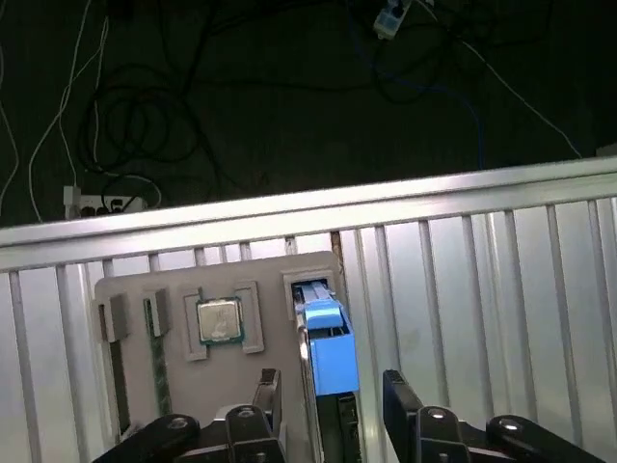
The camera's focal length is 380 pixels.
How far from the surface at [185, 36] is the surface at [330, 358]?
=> Roughly 123.5 centimeters
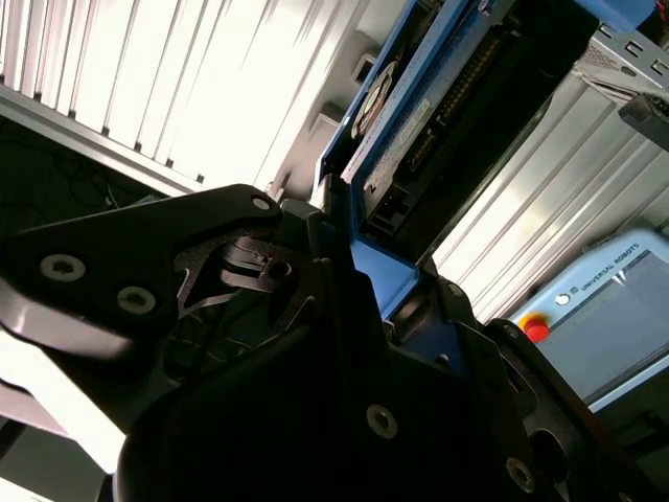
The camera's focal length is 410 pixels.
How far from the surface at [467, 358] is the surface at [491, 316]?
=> Roughly 52.3 centimeters
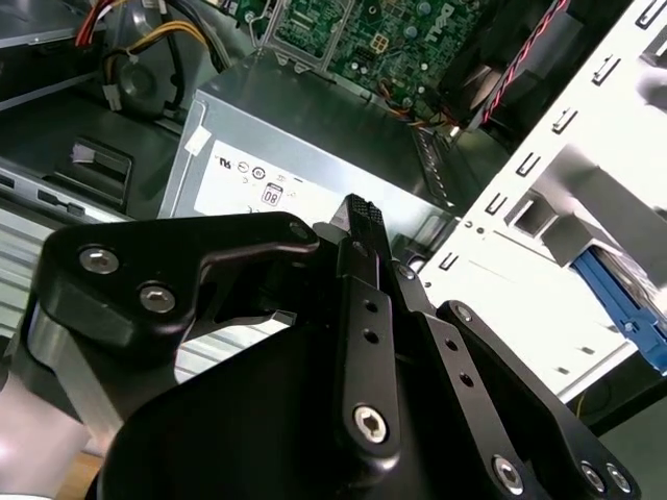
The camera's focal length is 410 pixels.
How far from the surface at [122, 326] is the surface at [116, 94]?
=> Roughly 32.3 centimeters
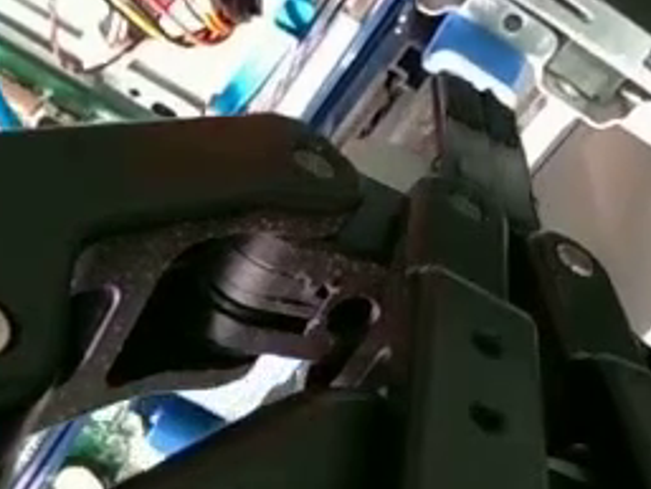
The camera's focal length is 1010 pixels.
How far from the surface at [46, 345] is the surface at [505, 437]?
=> Roughly 3.7 centimeters
